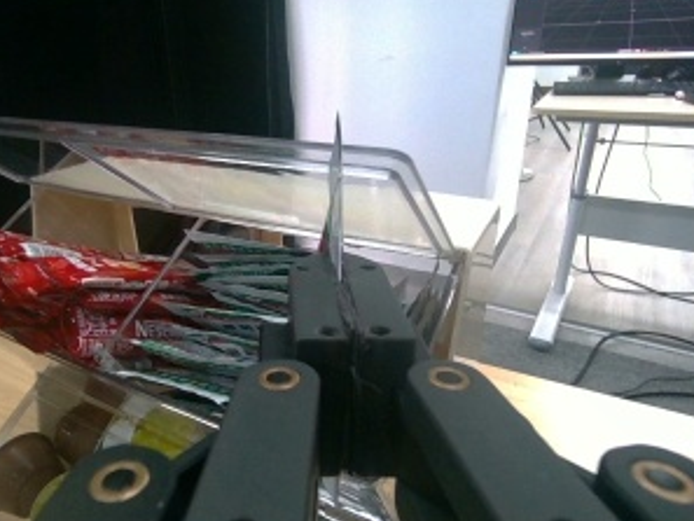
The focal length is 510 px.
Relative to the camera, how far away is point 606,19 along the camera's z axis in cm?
156.0

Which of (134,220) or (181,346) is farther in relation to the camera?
(134,220)

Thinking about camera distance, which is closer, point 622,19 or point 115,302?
point 115,302

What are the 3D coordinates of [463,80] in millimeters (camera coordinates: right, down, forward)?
(368, -577, 1686)

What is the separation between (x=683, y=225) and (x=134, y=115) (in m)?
1.699

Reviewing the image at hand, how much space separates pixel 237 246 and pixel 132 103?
135.1 cm

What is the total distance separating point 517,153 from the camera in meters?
2.215

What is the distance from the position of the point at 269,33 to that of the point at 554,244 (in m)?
1.550

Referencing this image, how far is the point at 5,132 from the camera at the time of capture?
0.203 meters

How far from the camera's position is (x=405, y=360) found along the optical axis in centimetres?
7.9

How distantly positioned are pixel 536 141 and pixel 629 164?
5.813 ft

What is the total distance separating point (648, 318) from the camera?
185.4 cm

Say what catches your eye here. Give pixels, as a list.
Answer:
- white sachet (335,197)

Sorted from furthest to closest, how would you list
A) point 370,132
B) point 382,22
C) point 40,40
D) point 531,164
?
point 531,164 > point 370,132 > point 382,22 > point 40,40

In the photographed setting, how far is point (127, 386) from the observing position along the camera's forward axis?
198 mm

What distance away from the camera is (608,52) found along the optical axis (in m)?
1.593

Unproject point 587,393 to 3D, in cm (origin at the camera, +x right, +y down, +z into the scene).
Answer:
(22.6, 12.7, 50.9)

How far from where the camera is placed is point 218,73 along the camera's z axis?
1.584 m
